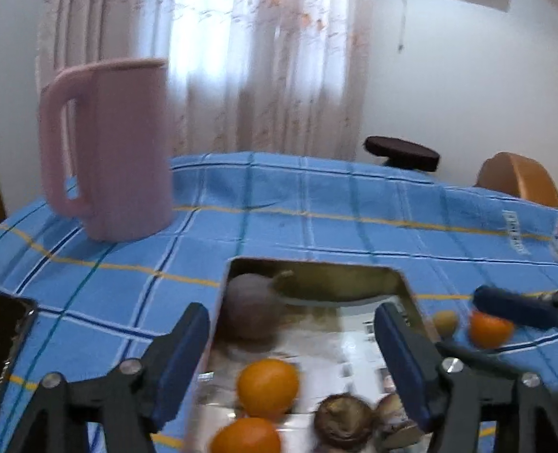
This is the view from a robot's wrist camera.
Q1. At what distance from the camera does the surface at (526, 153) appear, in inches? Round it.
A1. 70in

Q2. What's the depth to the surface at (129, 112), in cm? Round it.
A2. 27cm

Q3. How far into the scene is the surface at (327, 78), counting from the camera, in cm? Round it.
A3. 190cm

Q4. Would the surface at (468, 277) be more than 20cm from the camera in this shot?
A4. Yes

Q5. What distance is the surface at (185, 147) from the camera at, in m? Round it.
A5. 1.13m

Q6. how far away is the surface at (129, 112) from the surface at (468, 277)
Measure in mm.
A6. 440mm

